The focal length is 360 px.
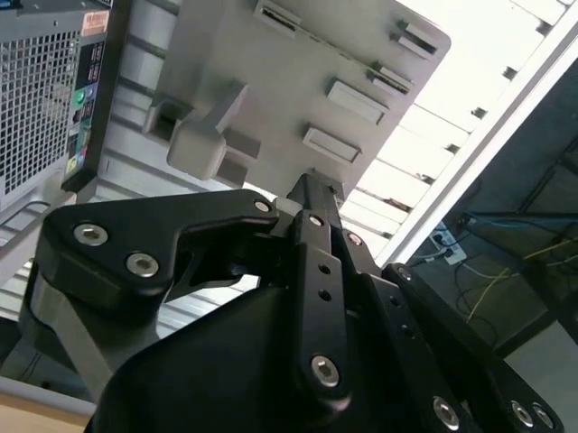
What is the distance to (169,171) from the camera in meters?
0.383

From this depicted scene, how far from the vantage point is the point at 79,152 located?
341mm

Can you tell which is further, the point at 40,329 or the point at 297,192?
the point at 297,192

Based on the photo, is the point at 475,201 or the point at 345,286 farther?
the point at 475,201

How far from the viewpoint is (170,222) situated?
0.090m

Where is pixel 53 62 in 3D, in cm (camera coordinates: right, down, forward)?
(-16.5, -10.6, 24.9)

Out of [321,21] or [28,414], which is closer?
[321,21]

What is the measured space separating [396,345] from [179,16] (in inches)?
12.46

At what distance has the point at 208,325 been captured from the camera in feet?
0.238

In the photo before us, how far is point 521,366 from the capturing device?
1.621 m

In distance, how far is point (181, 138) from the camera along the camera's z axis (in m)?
0.209

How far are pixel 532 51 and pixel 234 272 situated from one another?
34.2cm

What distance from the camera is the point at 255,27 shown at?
0.299 metres

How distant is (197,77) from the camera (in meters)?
0.324

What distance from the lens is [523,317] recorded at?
5.221 feet

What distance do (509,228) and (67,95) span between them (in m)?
1.424

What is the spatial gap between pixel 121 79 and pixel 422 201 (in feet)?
1.077

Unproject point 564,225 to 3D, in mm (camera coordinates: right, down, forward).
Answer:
(999, 41, 1274)

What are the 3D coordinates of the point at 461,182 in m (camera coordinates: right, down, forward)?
(0.183, -0.033, 0.374)

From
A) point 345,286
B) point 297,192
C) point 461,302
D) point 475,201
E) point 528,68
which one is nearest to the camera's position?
point 345,286

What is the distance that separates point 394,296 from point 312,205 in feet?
0.183

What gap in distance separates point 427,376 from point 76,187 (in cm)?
36.0

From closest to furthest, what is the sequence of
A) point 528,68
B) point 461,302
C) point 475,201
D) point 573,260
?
point 528,68
point 475,201
point 573,260
point 461,302
